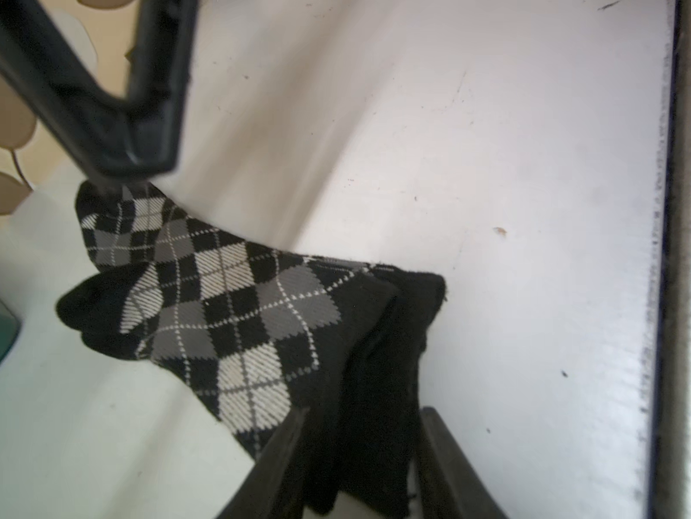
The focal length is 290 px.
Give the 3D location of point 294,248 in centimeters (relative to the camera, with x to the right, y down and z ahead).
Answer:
(-2.8, -0.5, 16.6)

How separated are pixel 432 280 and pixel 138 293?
0.577 ft

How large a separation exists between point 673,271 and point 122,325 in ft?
0.84

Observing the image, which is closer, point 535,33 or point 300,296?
point 300,296

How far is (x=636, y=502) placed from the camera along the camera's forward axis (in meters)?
0.07

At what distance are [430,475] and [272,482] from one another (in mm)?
34

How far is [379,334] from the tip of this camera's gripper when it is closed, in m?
0.03

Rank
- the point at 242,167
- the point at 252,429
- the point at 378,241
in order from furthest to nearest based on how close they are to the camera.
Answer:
the point at 242,167, the point at 378,241, the point at 252,429

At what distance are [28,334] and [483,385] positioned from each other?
34.8cm

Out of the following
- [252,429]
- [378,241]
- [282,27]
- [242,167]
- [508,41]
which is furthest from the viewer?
[282,27]

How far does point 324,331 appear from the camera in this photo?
0.12m

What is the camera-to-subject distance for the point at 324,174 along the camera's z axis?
7.30 inches

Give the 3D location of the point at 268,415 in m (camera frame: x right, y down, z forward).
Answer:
(-0.030, 0.058, 0.118)

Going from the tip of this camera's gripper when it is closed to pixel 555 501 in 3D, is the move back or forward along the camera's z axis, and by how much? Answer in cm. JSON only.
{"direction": "back", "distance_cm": 1.8}

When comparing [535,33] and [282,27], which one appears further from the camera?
[282,27]

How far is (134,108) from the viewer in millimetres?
64

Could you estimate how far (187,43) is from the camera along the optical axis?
67 millimetres

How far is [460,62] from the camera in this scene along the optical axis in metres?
0.18

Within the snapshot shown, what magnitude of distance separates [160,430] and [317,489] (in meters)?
0.12

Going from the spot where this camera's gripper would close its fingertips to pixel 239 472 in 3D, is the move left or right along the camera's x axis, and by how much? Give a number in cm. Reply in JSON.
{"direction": "left", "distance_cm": 4.8}

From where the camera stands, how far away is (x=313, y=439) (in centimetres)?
8.2

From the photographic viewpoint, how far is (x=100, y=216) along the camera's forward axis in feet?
0.82

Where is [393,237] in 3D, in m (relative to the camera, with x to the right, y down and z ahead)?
(0.024, -0.010, 0.139)

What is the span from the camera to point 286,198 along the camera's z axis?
0.626 feet

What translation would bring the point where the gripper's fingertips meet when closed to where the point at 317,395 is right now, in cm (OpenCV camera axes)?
(-1.6, -0.3, 1.8)

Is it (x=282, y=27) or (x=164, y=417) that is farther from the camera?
(x=282, y=27)

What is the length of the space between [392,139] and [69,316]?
0.21 m
